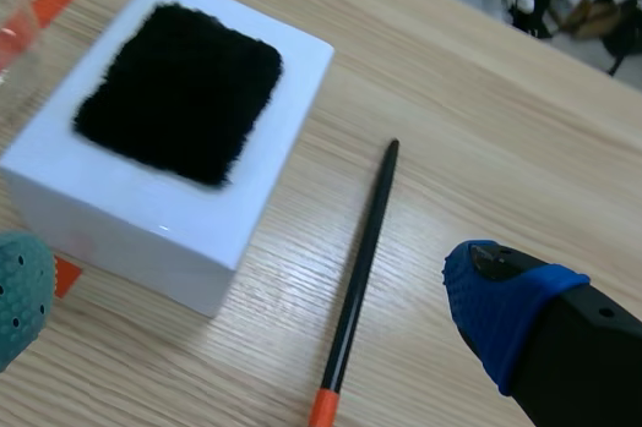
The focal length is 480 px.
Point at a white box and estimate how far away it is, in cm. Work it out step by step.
Position in the image: (172, 234)
Endpoints: (61, 86), (275, 183)
Span in the image = sqrt((275 - 61)**2 + (183 - 86)**2) = 235 px
Real span ~ 11.0 cm
Depth = focal length * real span / span in the image = 480 * 11.0 / 235 = 22.5 cm
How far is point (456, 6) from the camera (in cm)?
44.6
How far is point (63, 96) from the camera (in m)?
0.221
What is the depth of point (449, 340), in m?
0.308
